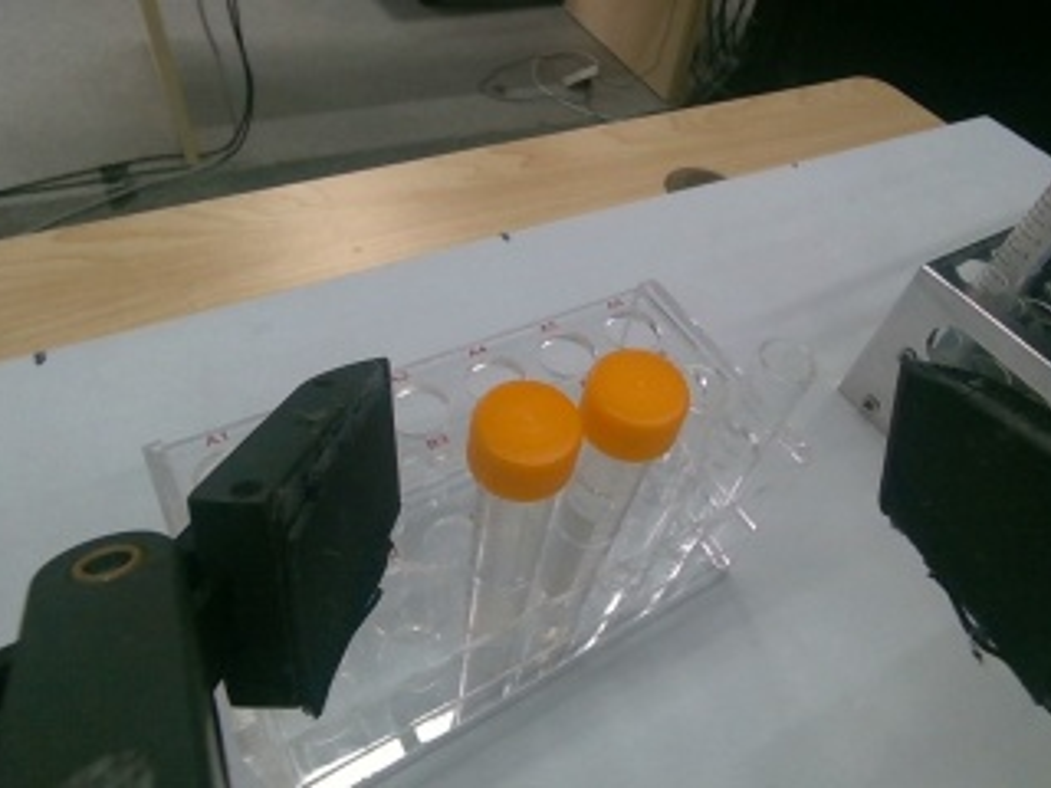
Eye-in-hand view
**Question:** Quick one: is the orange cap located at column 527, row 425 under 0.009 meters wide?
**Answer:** nope

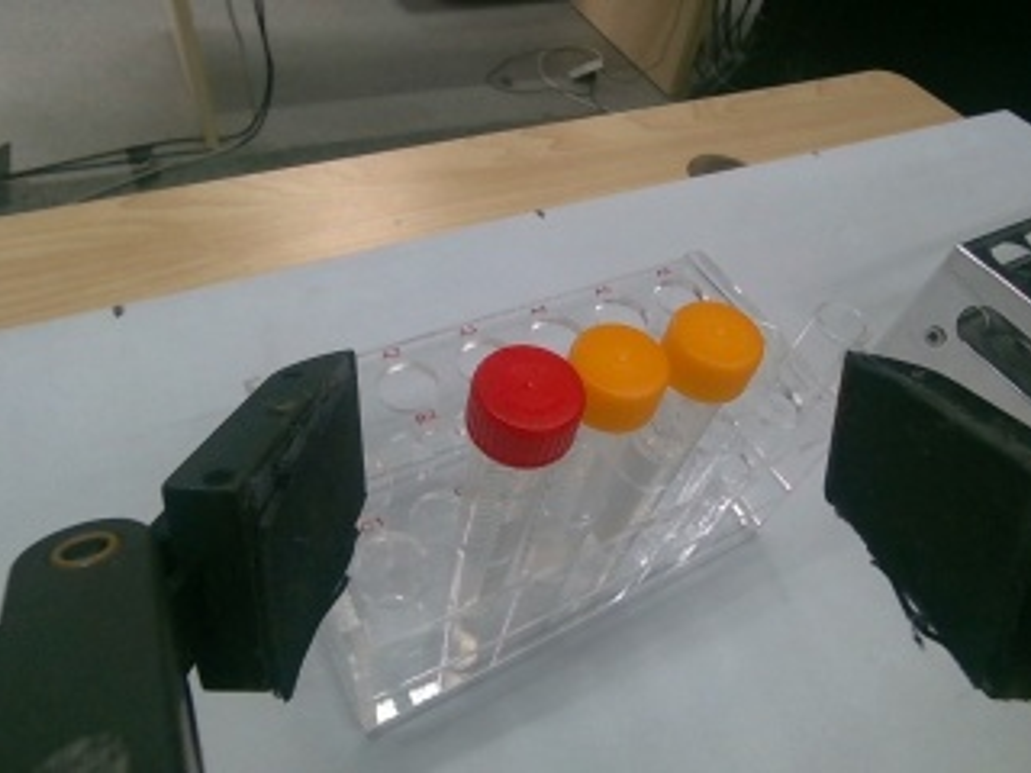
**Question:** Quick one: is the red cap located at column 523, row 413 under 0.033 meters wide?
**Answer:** yep

